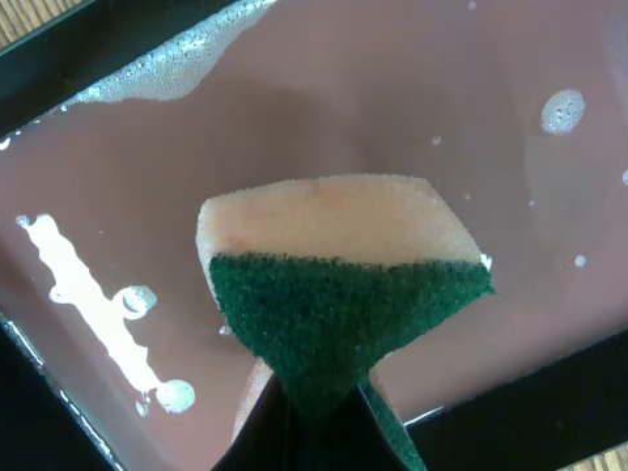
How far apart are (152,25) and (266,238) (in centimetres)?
8.5

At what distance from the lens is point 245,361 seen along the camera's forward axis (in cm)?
16.6

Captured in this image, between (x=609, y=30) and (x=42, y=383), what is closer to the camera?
(x=609, y=30)

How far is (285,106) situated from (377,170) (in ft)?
0.125

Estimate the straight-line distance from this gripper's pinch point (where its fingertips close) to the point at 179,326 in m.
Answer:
0.082

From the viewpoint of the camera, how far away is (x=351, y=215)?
3.36 inches

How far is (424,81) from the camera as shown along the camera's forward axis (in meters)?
0.142

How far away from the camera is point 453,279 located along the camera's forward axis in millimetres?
81

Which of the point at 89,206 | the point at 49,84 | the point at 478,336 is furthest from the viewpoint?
the point at 478,336

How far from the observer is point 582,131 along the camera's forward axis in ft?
0.486

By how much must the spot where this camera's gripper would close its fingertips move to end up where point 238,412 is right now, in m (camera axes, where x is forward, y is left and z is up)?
(0.076, 0.029, -0.038)

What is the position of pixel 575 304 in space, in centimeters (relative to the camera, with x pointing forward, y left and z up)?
(16.5, -10.2, -2.7)

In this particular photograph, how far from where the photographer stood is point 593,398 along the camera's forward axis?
0.499ft

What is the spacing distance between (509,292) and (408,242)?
0.332ft

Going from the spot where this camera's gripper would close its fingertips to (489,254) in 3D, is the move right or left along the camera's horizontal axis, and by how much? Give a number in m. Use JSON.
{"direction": "right", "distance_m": 0.067}

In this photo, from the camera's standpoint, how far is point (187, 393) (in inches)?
6.64

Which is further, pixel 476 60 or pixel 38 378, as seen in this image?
pixel 38 378

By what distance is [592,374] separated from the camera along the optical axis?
0.525 ft

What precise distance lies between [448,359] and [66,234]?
152mm

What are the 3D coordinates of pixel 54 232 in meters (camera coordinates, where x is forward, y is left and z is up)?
(0.149, 0.092, 0.001)

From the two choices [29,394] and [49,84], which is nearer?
[49,84]

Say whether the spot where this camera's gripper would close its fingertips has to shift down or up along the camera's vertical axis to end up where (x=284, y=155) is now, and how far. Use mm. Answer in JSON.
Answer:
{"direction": "up", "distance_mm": 62}

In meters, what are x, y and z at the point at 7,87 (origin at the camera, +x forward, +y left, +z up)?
(0.113, 0.083, 0.040)

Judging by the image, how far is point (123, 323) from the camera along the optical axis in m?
0.160

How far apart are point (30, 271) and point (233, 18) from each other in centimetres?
11.4

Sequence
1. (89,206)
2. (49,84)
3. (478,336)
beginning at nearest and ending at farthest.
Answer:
(49,84), (89,206), (478,336)

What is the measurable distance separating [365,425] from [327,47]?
116 millimetres
